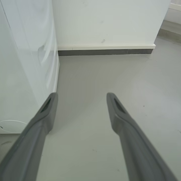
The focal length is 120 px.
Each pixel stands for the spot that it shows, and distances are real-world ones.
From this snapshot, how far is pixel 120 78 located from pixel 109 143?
0.40 meters

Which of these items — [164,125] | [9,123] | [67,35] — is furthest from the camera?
[67,35]

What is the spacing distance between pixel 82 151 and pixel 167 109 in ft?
1.53

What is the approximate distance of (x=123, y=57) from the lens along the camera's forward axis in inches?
36.76

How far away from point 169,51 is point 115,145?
915 millimetres

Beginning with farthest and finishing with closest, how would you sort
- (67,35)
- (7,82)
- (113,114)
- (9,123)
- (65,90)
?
1. (67,35)
2. (65,90)
3. (9,123)
4. (7,82)
5. (113,114)

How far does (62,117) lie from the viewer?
56.2 cm

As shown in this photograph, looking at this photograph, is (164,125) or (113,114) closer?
(113,114)

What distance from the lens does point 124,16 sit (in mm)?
755

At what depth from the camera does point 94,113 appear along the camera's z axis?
23.37 inches

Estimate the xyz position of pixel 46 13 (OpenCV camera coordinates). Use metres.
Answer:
(-0.171, -0.298, 0.457)

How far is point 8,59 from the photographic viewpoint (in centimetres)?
22.0

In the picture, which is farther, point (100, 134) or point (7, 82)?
point (100, 134)

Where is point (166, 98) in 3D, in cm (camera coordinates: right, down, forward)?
(40.6, 4.5, 69.3)

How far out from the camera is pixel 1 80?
0.26 meters

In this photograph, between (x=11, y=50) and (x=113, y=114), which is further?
(x=11, y=50)

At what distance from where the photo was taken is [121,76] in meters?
0.78

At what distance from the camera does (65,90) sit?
67.5cm

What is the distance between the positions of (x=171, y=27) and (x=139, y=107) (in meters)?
1.04

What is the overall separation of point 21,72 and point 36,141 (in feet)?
0.74

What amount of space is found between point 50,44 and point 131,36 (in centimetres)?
57.9

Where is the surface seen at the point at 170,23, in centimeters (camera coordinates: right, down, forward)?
(81.1, -68.4, 129.6)

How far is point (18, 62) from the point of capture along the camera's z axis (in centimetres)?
22.9
